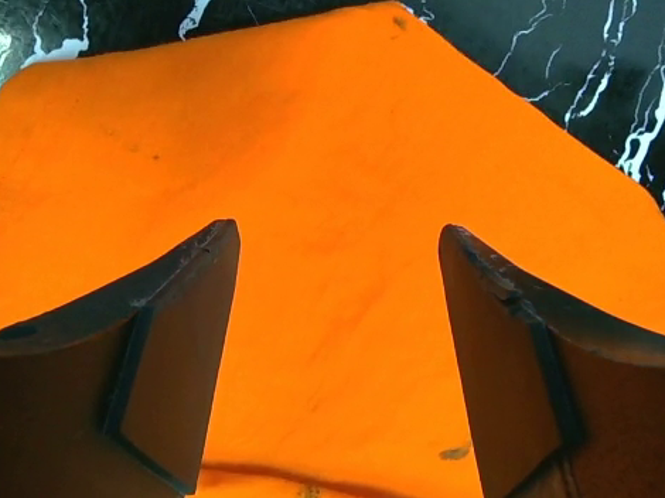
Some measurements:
Input: Give the straight-line distance between the orange cloth @ column 338, row 132 and the tool tip. In cm, please.
Output: 9.0 centimeters.
